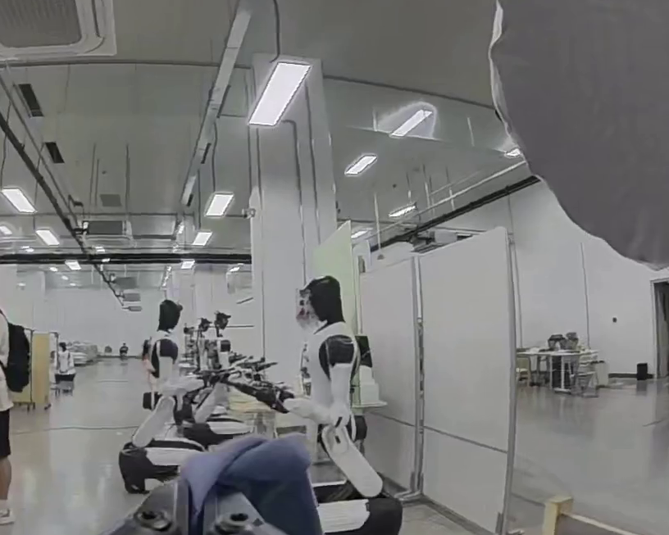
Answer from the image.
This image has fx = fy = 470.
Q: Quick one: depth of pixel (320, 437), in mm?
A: 2431 millimetres
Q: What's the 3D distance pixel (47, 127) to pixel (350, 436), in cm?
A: 740.8 centimetres
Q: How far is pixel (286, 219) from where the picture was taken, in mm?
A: 6368 millimetres
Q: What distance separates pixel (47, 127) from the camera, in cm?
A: 677.3 centimetres
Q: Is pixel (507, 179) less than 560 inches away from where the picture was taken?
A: yes
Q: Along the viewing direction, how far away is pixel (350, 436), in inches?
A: 96.9 inches
